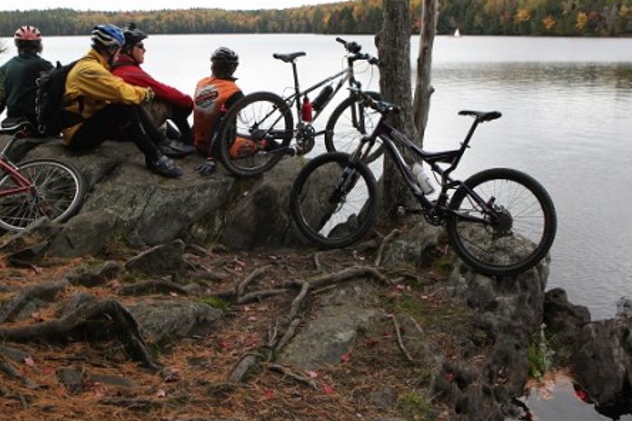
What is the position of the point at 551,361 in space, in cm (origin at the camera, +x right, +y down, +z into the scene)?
(256, 165, 821)

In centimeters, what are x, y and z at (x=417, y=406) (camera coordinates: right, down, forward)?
(68, 133, 502)

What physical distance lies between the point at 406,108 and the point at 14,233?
4743 mm

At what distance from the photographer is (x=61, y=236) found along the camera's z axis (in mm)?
6342

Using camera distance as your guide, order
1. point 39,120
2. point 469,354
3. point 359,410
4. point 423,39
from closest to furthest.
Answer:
point 359,410 < point 469,354 < point 39,120 < point 423,39

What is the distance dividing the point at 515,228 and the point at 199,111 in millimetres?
3477

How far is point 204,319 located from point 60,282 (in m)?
1.15

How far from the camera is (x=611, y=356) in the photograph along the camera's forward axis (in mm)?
8077

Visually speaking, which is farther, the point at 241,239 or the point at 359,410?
the point at 241,239

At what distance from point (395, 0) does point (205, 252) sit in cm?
374

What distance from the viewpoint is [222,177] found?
776 cm

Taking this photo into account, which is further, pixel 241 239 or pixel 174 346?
pixel 241 239

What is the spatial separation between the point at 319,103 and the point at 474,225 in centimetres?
235

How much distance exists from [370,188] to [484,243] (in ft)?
4.00

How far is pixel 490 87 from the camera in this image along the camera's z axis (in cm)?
3384

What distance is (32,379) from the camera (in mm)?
4183

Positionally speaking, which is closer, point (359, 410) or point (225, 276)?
point (359, 410)

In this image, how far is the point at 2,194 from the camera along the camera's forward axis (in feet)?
21.6

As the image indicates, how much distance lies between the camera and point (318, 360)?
5.26m

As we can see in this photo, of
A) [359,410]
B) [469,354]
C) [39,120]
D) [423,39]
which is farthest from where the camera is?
[423,39]

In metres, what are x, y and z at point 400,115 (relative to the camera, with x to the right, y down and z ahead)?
(0.99, -1.12, 8.50)

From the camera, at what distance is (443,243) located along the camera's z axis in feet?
25.4

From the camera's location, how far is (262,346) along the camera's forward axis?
5.26 m
